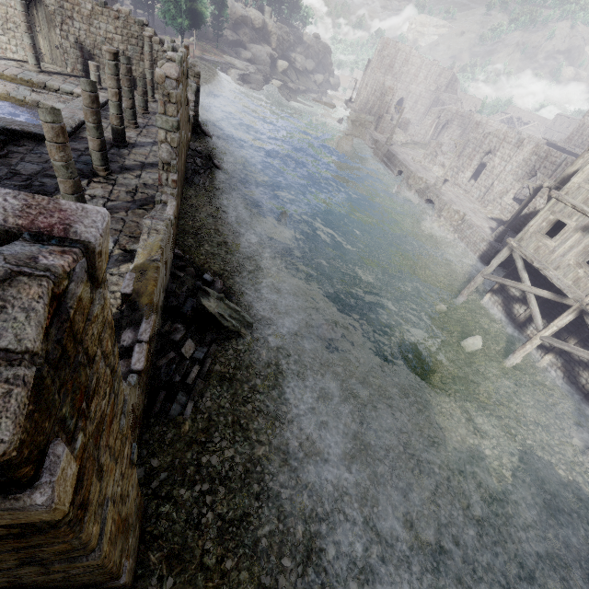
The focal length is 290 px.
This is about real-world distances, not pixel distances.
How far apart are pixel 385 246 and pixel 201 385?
59.1ft

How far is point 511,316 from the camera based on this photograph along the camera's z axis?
1800 centimetres

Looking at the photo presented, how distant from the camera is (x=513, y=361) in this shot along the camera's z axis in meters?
15.5

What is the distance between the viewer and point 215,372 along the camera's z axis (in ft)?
32.0

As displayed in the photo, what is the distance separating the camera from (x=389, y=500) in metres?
8.99

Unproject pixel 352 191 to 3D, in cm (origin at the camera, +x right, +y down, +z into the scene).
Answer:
(581, -1037, 2975)

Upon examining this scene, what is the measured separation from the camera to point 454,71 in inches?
2682

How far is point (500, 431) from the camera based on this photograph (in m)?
12.3

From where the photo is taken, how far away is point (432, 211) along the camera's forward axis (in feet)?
99.9

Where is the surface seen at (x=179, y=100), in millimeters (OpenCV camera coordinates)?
(-4268, -7215, 10969)

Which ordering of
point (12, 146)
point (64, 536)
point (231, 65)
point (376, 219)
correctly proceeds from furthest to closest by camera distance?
1. point (231, 65)
2. point (376, 219)
3. point (12, 146)
4. point (64, 536)

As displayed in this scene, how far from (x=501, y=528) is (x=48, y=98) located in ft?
97.9

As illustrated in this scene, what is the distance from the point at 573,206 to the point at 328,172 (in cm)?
2295

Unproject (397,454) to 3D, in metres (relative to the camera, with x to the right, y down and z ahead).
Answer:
(3.56, 5.54, 10.23)

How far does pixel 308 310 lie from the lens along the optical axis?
1453 centimetres

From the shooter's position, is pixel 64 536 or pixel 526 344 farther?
pixel 526 344

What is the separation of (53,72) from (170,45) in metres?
16.7

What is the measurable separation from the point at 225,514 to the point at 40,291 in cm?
793

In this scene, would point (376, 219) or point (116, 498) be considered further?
point (376, 219)

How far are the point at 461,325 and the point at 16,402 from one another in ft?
64.6

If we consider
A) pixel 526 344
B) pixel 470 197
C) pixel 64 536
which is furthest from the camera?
pixel 470 197

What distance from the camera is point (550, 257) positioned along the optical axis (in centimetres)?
1441

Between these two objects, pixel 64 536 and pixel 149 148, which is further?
pixel 149 148
